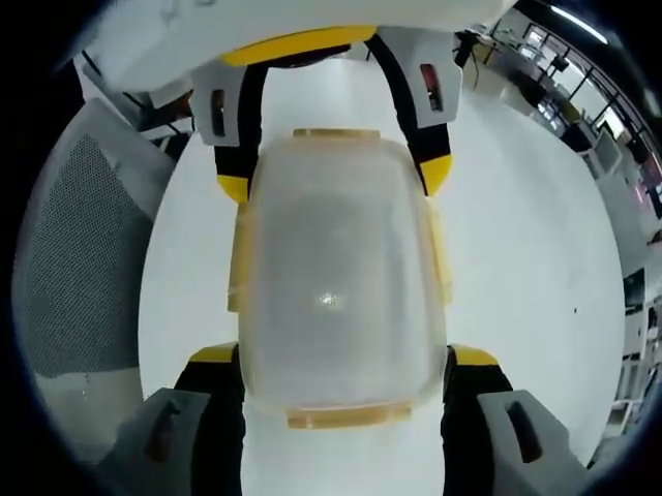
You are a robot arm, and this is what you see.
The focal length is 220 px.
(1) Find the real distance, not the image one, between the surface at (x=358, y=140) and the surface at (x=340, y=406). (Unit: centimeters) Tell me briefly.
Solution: The surface at (x=340, y=406) lies at a distance from the surface at (x=358, y=140) of about 18.5 cm.
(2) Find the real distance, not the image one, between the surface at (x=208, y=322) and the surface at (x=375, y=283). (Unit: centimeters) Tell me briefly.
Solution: The surface at (x=375, y=283) lies at a distance from the surface at (x=208, y=322) of about 14.5 cm.
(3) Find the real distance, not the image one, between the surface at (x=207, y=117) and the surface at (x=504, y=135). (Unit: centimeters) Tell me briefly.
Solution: The surface at (x=504, y=135) lies at a distance from the surface at (x=207, y=117) of about 45.9 cm.
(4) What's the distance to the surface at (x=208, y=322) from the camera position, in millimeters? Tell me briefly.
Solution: In this image, the depth of the surface at (x=208, y=322) is roughly 160 mm.
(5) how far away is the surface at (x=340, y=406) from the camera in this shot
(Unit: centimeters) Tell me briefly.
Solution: Along the camera's viewing axis, the surface at (x=340, y=406) is 10.4 cm out.
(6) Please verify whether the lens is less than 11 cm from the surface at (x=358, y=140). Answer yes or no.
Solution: no
